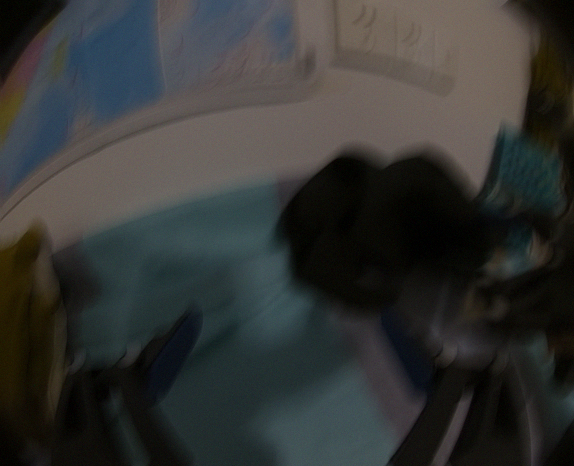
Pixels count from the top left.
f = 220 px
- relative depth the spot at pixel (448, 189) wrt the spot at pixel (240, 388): 7.0 centimeters
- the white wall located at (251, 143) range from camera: 21.5 centimeters
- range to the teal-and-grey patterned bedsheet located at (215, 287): 18.8 centimeters
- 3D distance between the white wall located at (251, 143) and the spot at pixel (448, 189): 23.0 centimeters
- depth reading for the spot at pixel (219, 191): 23.2 centimeters
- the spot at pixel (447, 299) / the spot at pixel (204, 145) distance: 28.7 centimeters
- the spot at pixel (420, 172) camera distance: 21.7 centimeters
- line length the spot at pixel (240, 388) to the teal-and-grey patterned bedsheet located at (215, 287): 9.2 centimeters
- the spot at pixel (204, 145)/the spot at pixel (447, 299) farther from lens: the spot at pixel (204, 145)
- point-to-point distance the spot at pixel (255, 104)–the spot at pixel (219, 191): 10.4 centimeters
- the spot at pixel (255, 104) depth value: 18.7 centimeters
